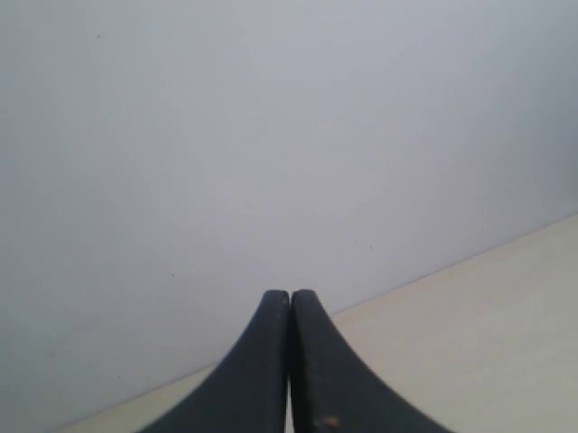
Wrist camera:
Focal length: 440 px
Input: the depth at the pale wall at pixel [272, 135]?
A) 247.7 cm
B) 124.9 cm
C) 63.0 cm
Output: C)
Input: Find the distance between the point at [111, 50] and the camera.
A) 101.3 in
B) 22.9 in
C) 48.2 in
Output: B)
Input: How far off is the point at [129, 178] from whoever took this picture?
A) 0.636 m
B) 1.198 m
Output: A)
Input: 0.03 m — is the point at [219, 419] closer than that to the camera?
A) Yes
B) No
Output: B)
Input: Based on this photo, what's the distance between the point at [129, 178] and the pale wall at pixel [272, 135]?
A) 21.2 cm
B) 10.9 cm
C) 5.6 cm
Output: A)
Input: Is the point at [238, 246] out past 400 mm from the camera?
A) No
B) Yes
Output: B)
